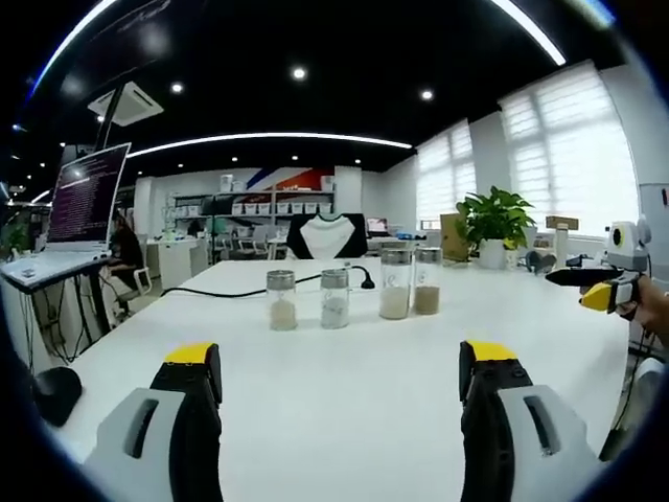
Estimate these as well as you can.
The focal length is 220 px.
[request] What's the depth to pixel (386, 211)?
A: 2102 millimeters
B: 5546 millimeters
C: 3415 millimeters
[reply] B: 5546 millimeters
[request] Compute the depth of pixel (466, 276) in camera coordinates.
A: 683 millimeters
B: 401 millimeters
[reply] A: 683 millimeters
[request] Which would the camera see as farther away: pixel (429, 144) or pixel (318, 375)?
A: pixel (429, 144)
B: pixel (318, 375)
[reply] A: pixel (429, 144)
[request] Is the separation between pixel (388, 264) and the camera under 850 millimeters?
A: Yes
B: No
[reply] A: Yes
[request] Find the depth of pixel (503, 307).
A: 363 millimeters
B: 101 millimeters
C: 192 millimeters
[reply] A: 363 millimeters
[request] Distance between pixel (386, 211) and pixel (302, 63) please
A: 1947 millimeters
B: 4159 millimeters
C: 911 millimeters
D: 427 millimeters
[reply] B: 4159 millimeters
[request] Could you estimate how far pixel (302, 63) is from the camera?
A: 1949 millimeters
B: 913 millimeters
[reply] A: 1949 millimeters
